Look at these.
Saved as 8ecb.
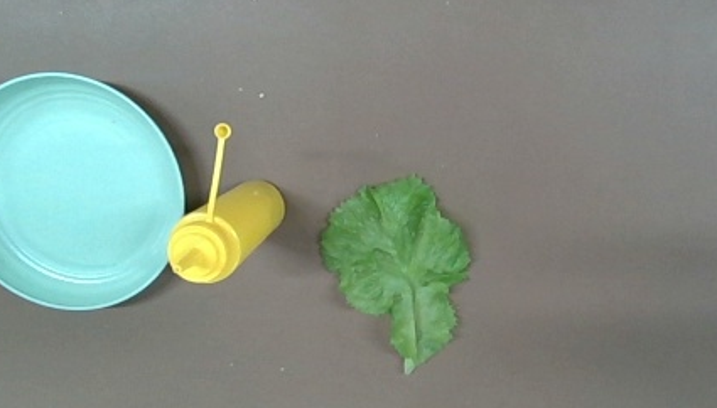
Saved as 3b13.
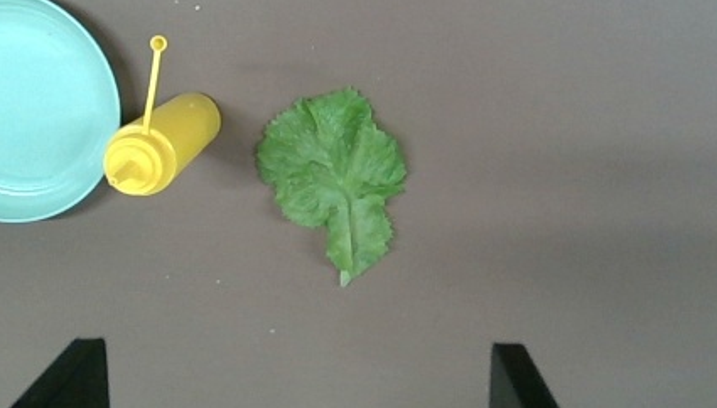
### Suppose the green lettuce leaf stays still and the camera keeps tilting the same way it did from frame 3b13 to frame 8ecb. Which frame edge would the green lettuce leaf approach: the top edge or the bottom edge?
the bottom edge

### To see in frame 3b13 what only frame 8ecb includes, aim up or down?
up

